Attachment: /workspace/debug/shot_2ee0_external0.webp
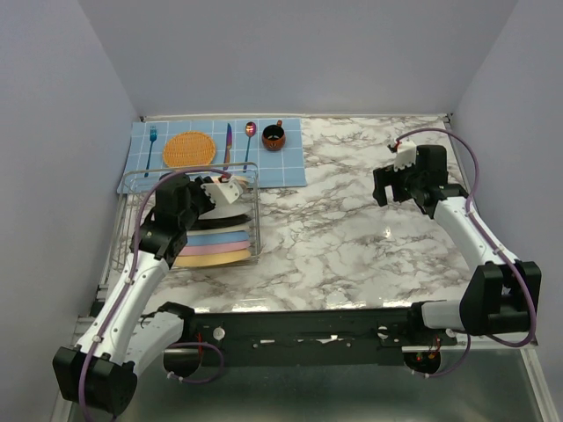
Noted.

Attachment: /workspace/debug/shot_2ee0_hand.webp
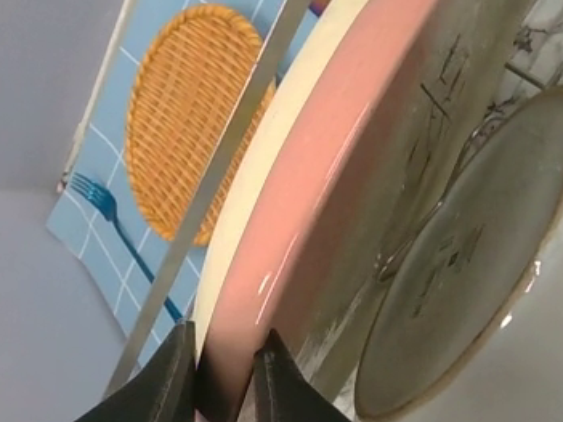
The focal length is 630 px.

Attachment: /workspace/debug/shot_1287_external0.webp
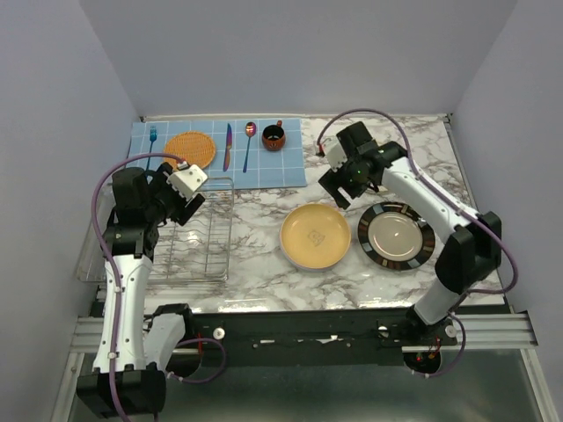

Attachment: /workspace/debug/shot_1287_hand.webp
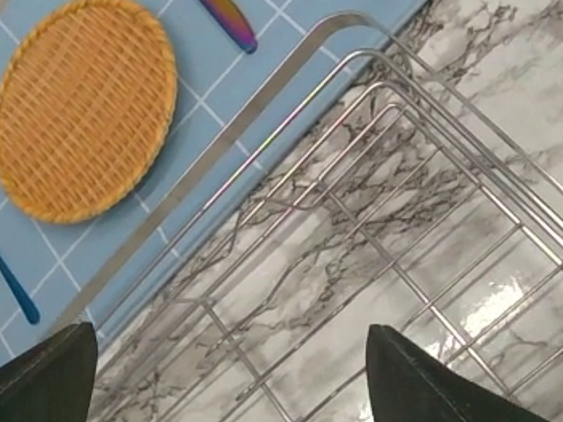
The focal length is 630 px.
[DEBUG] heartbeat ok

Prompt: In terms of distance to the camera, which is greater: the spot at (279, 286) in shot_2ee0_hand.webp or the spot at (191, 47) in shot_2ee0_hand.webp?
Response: the spot at (191, 47) in shot_2ee0_hand.webp

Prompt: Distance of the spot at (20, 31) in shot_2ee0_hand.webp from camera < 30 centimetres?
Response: no

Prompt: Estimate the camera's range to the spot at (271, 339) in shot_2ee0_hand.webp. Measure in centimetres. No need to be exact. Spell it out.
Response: thirteen centimetres

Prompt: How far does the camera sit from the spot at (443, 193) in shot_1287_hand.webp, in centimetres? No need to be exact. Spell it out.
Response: thirty-seven centimetres

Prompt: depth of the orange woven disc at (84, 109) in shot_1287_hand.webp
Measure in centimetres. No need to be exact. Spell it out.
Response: forty-nine centimetres

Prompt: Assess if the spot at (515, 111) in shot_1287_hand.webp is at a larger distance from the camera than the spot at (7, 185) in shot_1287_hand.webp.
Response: no

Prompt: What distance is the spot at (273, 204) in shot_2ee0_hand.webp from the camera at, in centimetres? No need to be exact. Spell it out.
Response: thirteen centimetres

